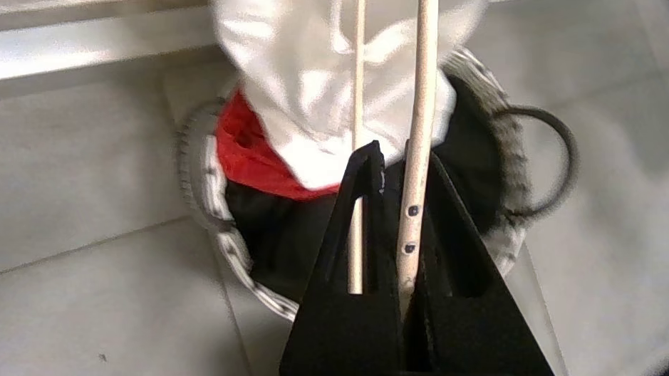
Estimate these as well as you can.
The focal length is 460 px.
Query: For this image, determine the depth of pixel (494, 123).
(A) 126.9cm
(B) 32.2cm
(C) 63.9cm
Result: (C)
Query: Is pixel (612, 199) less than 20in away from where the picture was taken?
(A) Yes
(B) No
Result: (B)
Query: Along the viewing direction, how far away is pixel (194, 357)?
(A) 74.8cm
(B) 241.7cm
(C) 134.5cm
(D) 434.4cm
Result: (A)
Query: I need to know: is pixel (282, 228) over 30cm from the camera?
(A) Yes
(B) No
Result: (A)
